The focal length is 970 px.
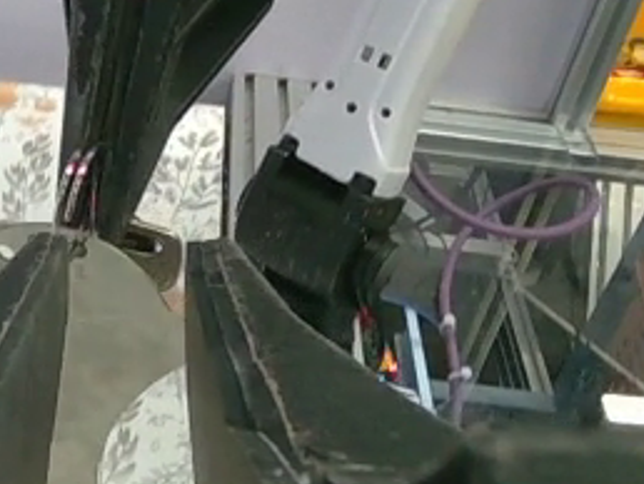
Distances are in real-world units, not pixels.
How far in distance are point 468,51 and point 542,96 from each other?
85 millimetres

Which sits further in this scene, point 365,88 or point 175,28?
point 365,88

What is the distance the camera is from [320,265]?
1.742 ft

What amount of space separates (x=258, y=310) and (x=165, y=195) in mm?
633

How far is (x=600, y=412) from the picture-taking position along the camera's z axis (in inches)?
26.27

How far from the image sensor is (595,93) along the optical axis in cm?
88.8

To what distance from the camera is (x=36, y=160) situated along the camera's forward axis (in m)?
0.730

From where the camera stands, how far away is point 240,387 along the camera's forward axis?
0.296 ft

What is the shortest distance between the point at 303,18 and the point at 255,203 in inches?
14.07

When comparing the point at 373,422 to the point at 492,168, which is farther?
the point at 492,168

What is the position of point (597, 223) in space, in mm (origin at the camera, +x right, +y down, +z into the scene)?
(213, -17, 818)

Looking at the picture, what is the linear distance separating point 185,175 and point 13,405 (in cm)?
67.0

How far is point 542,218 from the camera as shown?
814 mm

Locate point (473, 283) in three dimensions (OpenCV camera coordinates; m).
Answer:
(0.105, 0.027, 0.733)

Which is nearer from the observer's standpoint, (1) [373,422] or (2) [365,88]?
(1) [373,422]

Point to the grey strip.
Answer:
(118, 397)

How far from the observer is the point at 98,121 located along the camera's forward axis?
177 millimetres

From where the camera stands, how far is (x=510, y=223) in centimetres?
80.2
